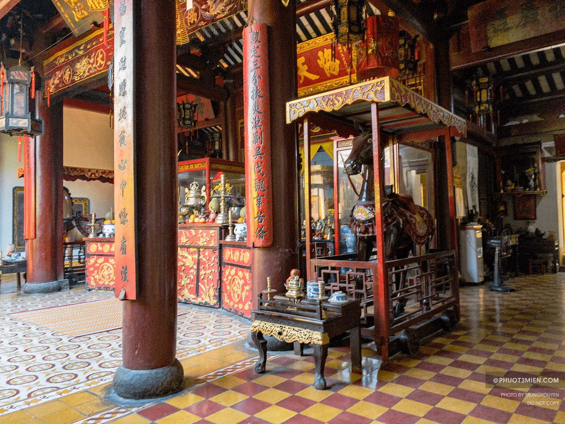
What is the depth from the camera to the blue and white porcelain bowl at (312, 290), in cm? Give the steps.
Edges: (312, 280), (312, 298)
Real span across the view ≈ 13.5 cm
Apparent span = 298 − 280 = 18 px
Focal length ≈ 400 px
Depth = focal length × real span ÷ apparent span = 400 × 13.5 ÷ 18 = 300.0 cm
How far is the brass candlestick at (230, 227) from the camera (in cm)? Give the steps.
Edges: (232, 210), (229, 241)
Real span across the view ≈ 37.9 cm
Apparent span = √((232 − 229)² + (241 − 210)²) = 31 px
Depth = focal length × real span ÷ apparent span = 400 × 37.9 ÷ 31 = 489.0 cm
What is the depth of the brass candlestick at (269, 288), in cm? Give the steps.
Edges: (268, 276), (268, 300)
Real span across the view ≈ 18.1 cm
Apparent span = 300 − 276 = 24 px
Depth = focal length × real span ÷ apparent span = 400 × 18.1 ÷ 24 = 301.7 cm
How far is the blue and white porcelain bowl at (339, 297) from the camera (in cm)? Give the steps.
Edges: (328, 299), (348, 299)
Real span across the view ≈ 15.1 cm
Apparent span = 348 − 328 = 20 px
Depth = focal length × real span ÷ apparent span = 400 × 15.1 ÷ 20 = 302.0 cm
